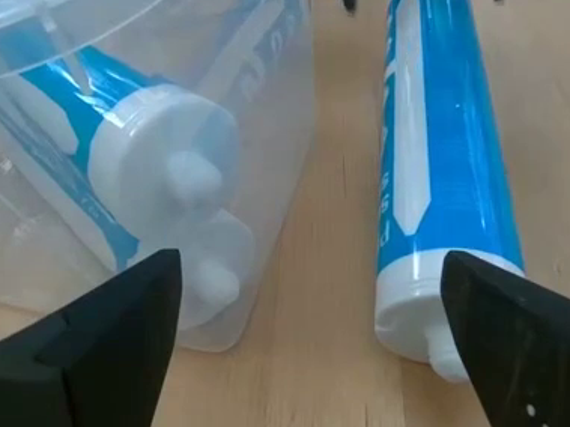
1. From where this photo was taken, how far away is the surface at x=525, y=385 (cm)? A rough figure will do.
8
2. Which is the more distant of the surface at x=6, y=8 and the surface at x=429, y=281?
surface at x=429, y=281
3. How far into the scene is the surface at x=74, y=41, counting from the camera (cm)? A rough figure will do.
10
4. Need depth of the surface at x=318, y=11 from the camera. Use cm. A rough figure will do.
36
5. Range to the surface at x=354, y=134 (cm)? A rough figure will do.
26
6. Determine whether the surface at x=399, y=84 is located at a distance greater than 38 cm from the camera.
No.
